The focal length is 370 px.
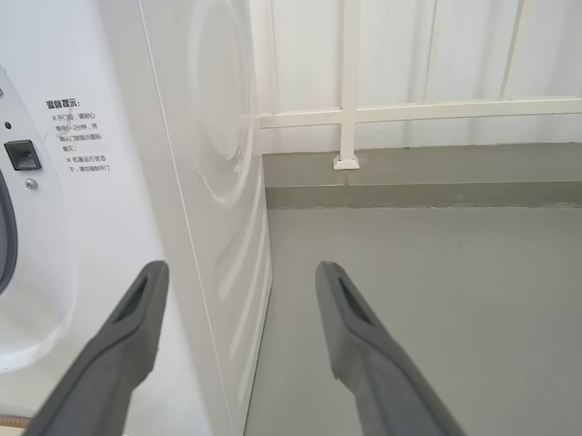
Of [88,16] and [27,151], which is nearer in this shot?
[88,16]

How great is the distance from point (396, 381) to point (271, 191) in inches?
36.73

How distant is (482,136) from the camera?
112.3 centimetres

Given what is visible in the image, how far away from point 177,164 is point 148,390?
219mm

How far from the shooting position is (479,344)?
64.0 cm

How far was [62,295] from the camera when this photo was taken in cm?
30.3

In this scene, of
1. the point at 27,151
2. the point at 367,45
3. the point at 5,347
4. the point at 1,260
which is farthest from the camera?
the point at 367,45

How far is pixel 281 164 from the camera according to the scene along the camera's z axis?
1.114 metres

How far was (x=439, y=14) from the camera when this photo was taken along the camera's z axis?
91.1cm

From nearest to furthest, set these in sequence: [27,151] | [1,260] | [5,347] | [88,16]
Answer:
[88,16] → [27,151] → [1,260] → [5,347]

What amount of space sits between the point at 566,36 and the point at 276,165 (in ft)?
2.502

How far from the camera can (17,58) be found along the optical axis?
184 mm

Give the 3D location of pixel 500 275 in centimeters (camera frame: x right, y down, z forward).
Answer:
(39.3, 10.9, 77.7)

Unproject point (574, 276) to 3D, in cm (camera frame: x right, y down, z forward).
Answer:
(51.6, 10.7, 76.1)

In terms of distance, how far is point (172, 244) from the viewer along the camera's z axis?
0.873 ft

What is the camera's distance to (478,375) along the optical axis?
1.945 feet

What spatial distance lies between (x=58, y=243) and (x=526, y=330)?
70.2cm

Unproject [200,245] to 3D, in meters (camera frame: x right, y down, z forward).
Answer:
(-0.080, 0.025, 0.326)

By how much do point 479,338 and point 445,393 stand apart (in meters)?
0.130

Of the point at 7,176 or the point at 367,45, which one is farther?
the point at 367,45

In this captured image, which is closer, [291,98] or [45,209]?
[45,209]

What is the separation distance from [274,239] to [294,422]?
1.474 ft

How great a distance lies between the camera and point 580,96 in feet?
3.332
